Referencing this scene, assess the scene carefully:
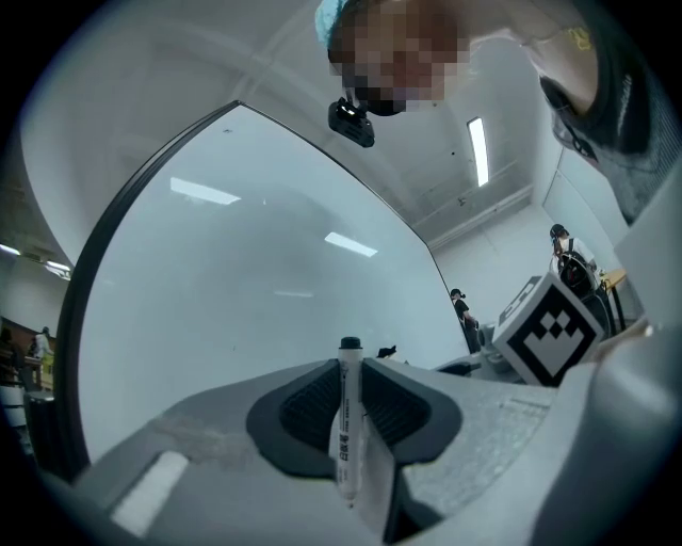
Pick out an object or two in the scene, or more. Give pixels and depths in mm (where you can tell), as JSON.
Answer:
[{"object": "white marker", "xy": [348, 427]}, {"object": "board", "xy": [245, 278], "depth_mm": 123}]

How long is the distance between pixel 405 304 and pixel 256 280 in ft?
1.022

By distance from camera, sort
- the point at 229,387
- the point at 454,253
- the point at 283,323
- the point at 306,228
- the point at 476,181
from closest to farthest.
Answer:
the point at 229,387 < the point at 283,323 < the point at 306,228 < the point at 476,181 < the point at 454,253

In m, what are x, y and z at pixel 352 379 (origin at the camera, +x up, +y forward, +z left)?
(-0.072, 0.099, -0.006)

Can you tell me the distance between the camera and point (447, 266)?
355.3 cm

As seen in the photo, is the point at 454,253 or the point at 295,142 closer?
the point at 295,142

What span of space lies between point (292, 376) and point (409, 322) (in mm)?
305

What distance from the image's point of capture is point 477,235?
325.8 centimetres

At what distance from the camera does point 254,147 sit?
0.654 ft

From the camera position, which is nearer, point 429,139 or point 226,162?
point 226,162

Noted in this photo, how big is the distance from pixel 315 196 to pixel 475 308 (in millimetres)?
4219

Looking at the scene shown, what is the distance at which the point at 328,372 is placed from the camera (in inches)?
3.50

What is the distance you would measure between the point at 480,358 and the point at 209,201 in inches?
12.41

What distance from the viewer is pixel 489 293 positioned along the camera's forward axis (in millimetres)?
2884

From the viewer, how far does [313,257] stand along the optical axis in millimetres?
197

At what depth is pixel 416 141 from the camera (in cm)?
189.8

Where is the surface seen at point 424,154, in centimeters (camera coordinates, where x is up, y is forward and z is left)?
(193.0, 205.1, -130.1)

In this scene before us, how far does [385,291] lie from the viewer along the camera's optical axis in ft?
0.981
